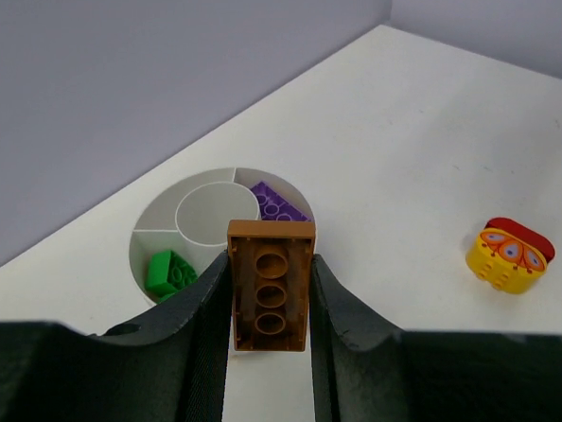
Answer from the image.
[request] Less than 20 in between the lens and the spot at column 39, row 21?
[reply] yes
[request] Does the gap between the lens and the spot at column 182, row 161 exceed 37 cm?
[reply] yes
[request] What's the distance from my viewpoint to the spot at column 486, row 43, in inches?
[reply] 25.7
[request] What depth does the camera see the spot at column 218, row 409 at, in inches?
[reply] 4.5
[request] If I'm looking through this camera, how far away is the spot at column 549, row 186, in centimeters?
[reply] 42.8
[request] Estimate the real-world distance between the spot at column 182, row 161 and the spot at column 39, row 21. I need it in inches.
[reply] 8.3
